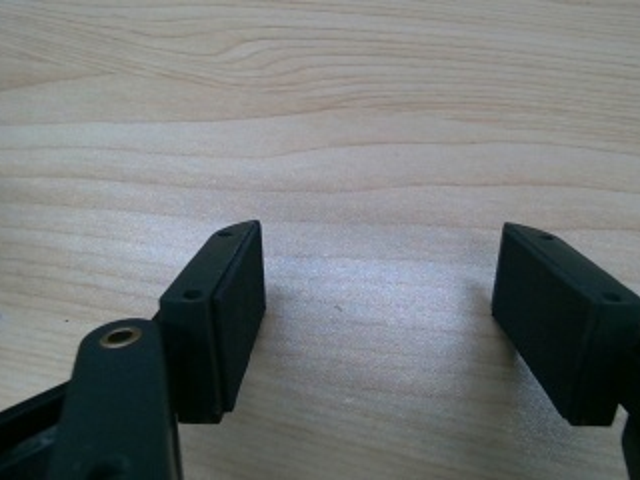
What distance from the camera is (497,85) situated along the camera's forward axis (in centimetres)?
14.5

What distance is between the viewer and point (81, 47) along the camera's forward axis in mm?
159

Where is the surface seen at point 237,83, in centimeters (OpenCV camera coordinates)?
(-2.8, -5.3, 14.7)

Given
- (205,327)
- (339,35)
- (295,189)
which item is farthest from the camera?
(339,35)

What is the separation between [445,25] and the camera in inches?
6.28

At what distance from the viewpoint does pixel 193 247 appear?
0.387 ft

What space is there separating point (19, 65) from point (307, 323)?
13.8 cm

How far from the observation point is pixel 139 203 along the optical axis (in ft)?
0.411

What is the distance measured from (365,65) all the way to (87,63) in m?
0.096

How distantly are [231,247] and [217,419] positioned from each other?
3.0 cm

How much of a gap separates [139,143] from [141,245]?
0.119ft

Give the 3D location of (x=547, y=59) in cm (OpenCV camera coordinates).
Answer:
(8.1, -6.5, 15.0)

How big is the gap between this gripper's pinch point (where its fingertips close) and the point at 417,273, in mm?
10

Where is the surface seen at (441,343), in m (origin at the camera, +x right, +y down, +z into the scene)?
(0.029, 0.025, 0.103)

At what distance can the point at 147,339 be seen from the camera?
0.211 feet

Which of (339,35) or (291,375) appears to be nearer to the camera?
(291,375)

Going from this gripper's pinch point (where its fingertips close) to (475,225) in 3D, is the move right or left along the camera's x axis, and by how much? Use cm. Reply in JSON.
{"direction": "right", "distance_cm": 2.8}

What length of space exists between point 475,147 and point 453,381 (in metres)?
0.072

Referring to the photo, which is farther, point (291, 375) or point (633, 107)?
point (633, 107)

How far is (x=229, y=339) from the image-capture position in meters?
0.072

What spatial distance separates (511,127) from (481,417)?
0.090 meters

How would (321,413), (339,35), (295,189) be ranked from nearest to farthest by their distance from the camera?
(321,413) < (295,189) < (339,35)

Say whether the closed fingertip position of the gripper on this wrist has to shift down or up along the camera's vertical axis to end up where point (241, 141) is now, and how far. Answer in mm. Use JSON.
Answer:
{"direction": "up", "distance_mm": 37}

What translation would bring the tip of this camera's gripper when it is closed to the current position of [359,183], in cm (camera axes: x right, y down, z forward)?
(-0.4, -2.3, 1.5)

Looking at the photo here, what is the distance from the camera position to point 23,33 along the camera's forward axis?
0.164 meters

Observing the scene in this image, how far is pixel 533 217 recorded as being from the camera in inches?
4.69

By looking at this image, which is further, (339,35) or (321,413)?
(339,35)
